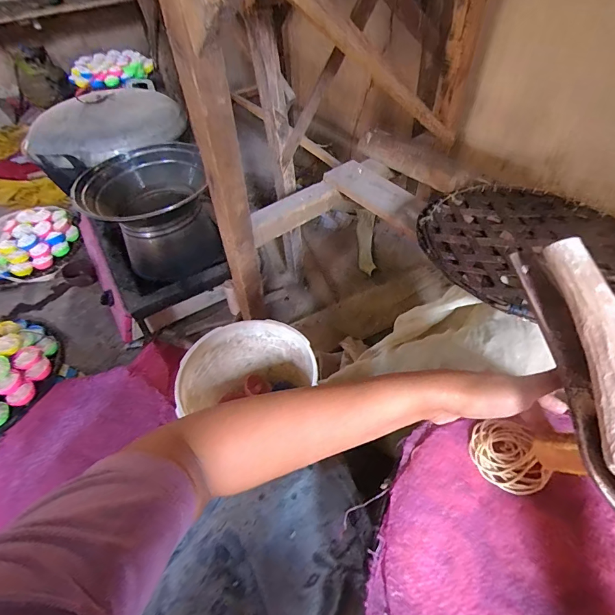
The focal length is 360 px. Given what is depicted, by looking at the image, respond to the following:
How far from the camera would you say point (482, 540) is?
0.319 metres

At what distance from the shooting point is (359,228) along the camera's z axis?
4.214ft

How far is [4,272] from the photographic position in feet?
3.715

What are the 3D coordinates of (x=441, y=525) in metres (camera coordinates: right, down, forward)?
(0.118, 0.192, 0.322)

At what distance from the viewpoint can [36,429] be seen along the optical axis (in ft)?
2.576

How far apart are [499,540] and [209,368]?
0.518 meters

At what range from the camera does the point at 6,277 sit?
1115mm

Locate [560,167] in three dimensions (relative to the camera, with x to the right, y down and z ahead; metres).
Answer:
(0.611, -0.339, 0.880)

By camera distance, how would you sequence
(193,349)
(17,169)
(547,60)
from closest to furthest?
(193,349)
(547,60)
(17,169)

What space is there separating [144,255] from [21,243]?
565 mm

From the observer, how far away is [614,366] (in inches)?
9.14

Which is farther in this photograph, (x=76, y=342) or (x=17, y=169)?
(x=17, y=169)

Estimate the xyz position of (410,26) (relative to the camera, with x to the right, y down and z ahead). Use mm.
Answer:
(222, -608, 789)

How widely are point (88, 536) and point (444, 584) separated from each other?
10.67 inches

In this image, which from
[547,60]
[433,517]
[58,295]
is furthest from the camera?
[58,295]

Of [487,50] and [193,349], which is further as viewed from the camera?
[487,50]

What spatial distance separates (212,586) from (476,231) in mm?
578

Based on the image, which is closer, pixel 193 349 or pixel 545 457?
pixel 545 457

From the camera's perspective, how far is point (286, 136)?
2.554 feet

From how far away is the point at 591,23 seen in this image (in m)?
0.698

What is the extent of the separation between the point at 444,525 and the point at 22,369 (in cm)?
96.0

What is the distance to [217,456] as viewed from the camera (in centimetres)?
29.3

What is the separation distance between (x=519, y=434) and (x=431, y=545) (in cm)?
15.1
